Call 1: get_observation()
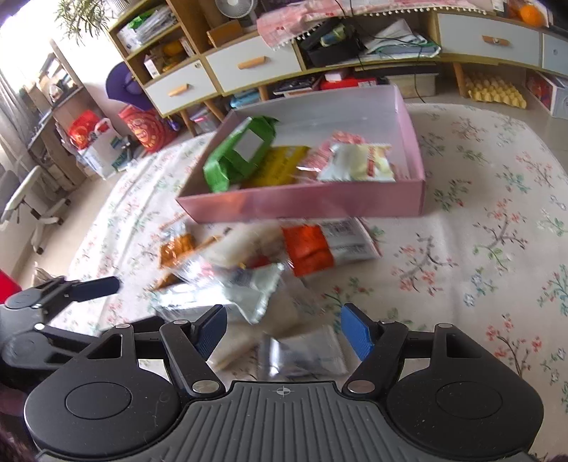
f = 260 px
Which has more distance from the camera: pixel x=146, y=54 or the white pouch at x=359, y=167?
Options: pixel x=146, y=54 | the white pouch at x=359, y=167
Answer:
pixel x=146, y=54
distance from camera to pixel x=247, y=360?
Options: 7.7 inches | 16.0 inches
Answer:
7.7 inches
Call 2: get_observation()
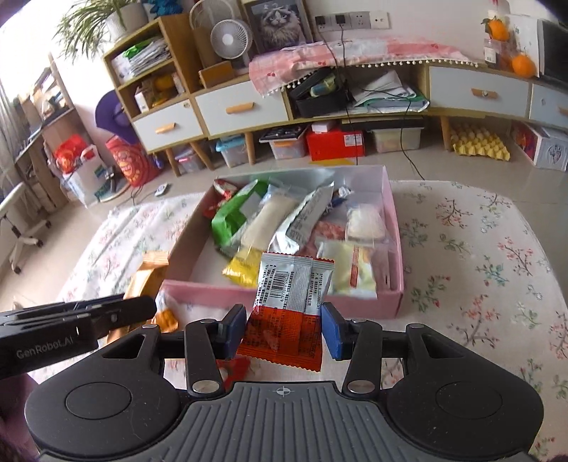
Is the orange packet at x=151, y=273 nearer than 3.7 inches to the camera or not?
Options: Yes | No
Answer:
No
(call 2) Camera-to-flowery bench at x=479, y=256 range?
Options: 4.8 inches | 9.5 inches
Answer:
9.5 inches
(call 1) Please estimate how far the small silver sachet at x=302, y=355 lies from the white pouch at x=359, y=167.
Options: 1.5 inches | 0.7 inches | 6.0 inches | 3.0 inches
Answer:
6.0 inches
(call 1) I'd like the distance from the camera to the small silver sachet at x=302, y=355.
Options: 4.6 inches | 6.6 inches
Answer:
6.6 inches
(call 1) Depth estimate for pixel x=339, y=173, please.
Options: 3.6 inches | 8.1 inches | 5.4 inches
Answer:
8.1 inches
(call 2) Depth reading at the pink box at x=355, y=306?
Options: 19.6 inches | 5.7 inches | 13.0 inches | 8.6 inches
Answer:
8.6 inches
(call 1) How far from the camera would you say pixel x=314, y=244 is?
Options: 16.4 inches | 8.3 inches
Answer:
8.3 inches
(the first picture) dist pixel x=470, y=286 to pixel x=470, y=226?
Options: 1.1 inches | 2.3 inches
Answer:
2.3 inches
